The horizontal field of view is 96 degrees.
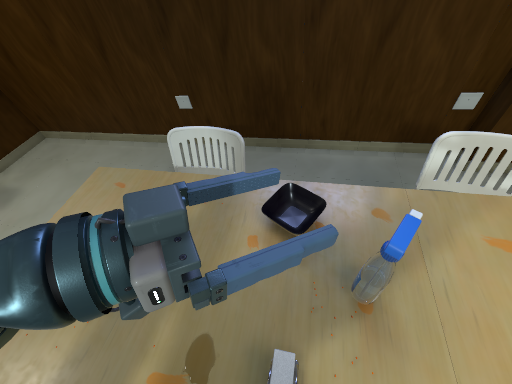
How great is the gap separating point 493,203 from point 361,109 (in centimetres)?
123.9

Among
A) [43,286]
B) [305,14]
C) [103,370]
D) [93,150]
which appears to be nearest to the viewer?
[43,286]

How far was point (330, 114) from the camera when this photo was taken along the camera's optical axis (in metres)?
1.809

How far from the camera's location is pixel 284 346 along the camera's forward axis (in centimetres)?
51.0

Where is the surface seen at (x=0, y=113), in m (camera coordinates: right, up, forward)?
(-2.655, 0.816, 2.374)

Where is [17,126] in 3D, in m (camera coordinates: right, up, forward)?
(-2.630, 0.722, 2.519)

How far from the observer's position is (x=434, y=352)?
474mm

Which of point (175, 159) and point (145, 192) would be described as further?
point (175, 159)

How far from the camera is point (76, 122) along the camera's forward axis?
248.7 cm

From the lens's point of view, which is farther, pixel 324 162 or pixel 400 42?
pixel 324 162

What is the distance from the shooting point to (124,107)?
7.186 ft

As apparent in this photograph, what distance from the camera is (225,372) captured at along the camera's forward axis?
492mm

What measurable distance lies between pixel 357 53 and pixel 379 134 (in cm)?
67.2

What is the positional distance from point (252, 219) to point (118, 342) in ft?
1.524

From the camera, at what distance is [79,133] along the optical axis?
2.598 m

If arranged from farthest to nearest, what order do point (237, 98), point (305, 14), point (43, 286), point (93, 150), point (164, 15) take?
point (93, 150) > point (237, 98) > point (164, 15) > point (305, 14) > point (43, 286)

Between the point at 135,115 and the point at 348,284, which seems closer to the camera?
the point at 348,284

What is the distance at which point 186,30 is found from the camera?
1.568 metres

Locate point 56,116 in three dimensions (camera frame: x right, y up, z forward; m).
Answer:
(-2.167, 0.820, 2.482)

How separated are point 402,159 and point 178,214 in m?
2.145

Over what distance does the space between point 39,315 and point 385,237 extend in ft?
2.362

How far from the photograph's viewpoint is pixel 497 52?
4.310ft

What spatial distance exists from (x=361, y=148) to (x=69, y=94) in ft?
9.135
